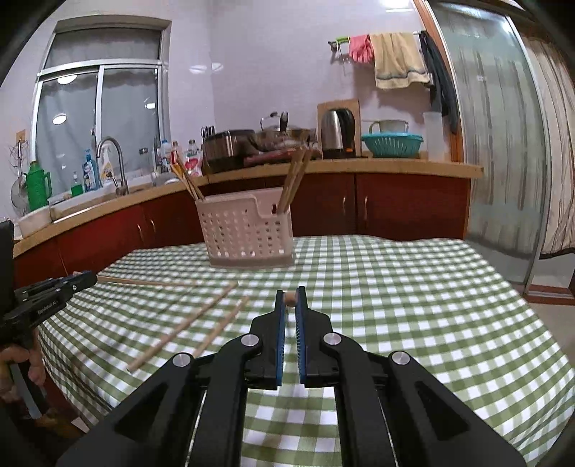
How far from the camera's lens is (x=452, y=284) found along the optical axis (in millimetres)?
286

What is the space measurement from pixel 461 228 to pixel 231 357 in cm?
70.4

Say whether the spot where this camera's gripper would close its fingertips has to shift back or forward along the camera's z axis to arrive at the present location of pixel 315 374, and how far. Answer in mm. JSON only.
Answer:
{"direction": "back", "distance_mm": 67}

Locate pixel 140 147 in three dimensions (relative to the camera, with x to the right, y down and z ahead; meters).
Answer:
(-1.116, -0.716, 1.265)

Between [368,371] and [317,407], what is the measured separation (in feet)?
0.472

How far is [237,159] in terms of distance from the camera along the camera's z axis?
43.45 inches

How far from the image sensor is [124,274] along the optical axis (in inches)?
18.02

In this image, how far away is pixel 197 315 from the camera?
0.299m

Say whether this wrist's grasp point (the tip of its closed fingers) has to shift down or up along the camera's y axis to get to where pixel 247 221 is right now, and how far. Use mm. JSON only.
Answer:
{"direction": "up", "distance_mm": 75}

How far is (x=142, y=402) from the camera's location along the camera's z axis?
0.041 meters

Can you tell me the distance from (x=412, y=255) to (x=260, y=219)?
0.310 m

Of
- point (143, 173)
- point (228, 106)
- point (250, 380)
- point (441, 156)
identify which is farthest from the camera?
point (228, 106)

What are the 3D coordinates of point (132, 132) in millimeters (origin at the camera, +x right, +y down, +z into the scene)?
(-1171, -821, 1182)

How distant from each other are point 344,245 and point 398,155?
59.7cm

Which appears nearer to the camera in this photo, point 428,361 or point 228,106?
point 428,361

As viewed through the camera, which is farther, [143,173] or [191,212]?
[143,173]

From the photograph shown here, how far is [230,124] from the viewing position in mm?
1522

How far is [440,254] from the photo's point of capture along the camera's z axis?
0.387 metres

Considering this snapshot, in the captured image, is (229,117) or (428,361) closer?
(428,361)

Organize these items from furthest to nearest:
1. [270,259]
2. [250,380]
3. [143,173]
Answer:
[143,173]
[270,259]
[250,380]

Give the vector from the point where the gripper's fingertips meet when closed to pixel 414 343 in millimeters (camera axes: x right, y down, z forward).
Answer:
(142, 79, 75)

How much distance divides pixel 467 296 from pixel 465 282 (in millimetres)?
44

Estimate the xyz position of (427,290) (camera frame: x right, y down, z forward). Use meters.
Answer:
(0.215, 0.074, 0.290)

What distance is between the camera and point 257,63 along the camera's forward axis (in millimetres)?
1191

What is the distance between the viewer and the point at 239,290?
0.361m

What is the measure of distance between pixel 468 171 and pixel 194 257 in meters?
0.774

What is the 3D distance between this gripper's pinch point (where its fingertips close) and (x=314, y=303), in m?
0.192
